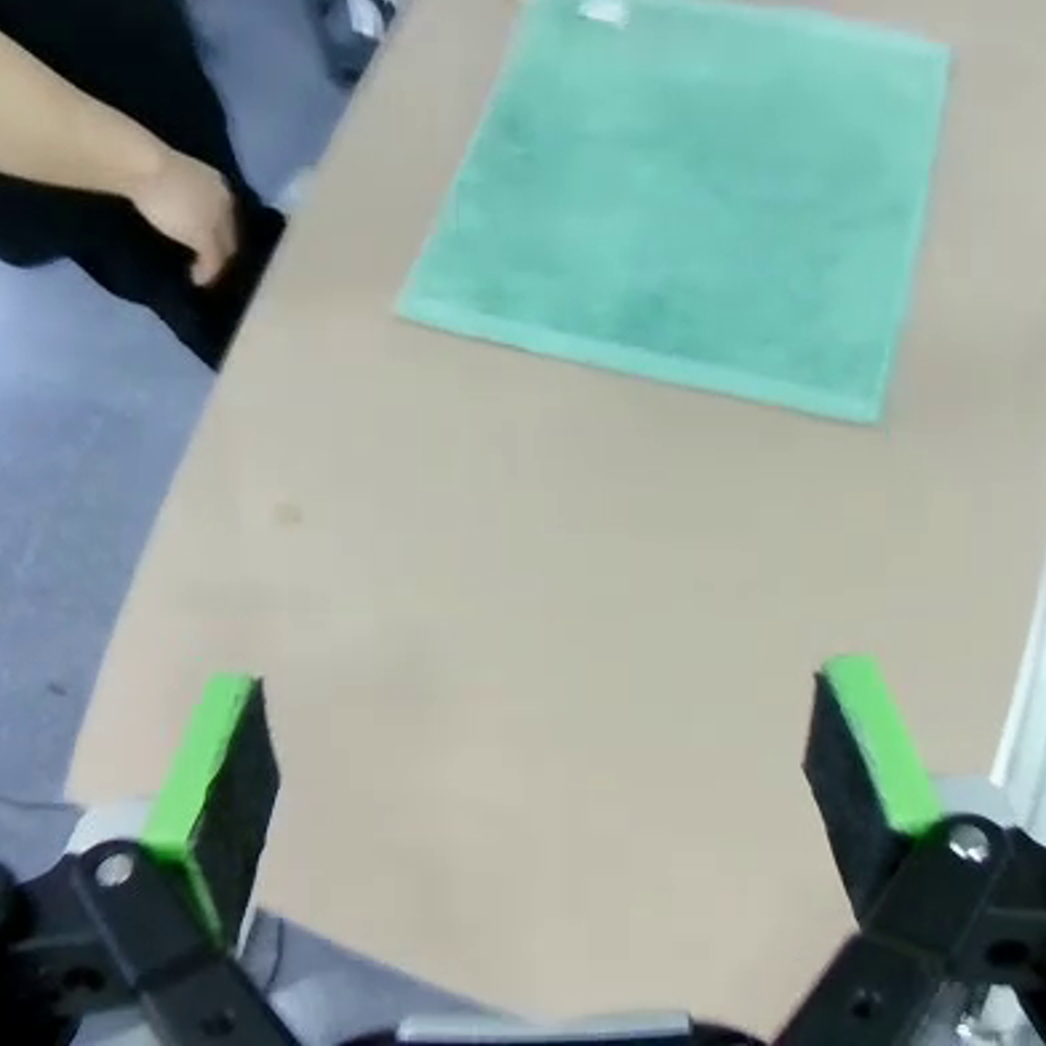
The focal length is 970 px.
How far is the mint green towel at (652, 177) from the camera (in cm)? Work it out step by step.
Actual span ≈ 34.2 cm
Edge pixels: (474, 140), (918, 234)
Span in pixels = √((918 − 474)² + (234 − 140)²) = 454 px
Depth = focal length × actual span / span in pixels = 970 × 34.2 / 454 = 73.1 cm
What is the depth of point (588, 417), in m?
0.65
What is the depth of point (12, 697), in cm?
161.6
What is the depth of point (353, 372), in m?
0.69
